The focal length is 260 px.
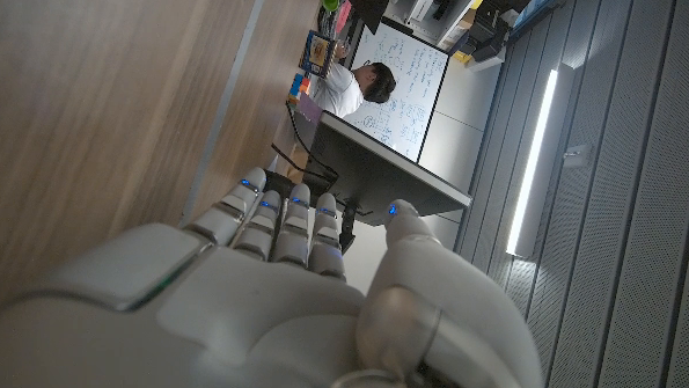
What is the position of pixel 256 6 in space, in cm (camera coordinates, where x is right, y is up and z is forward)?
(-8.3, 16.4, 24.6)

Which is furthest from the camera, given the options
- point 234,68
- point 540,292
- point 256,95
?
point 540,292

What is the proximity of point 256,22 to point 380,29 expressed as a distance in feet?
7.192

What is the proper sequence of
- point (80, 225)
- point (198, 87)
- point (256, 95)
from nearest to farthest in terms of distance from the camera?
1. point (80, 225)
2. point (198, 87)
3. point (256, 95)

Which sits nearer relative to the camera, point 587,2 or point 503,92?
point 587,2

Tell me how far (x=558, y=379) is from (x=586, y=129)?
1281 millimetres

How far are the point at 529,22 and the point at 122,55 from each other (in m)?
3.060

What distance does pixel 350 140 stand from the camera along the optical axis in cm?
52.6

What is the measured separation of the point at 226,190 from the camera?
1.049 feet

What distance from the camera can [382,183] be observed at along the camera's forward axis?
2.049 ft

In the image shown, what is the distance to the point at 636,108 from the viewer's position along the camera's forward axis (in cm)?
131.7

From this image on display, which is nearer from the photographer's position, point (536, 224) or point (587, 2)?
point (536, 224)

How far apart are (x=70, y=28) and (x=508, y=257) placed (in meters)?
2.134

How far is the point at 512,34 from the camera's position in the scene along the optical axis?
7.966 ft

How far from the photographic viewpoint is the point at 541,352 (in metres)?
1.377

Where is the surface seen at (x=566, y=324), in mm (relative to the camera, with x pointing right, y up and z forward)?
(1133, -619, 1307)

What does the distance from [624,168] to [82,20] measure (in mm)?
1900

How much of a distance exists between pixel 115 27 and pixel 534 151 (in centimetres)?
207.5

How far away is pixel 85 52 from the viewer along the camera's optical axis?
0.334 ft

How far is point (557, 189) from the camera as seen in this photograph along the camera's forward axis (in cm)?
159.2

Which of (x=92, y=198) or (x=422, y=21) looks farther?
(x=422, y=21)

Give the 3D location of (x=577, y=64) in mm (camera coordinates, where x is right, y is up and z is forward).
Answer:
(1536, 789, 1736)

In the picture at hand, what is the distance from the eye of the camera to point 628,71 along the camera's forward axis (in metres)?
1.411
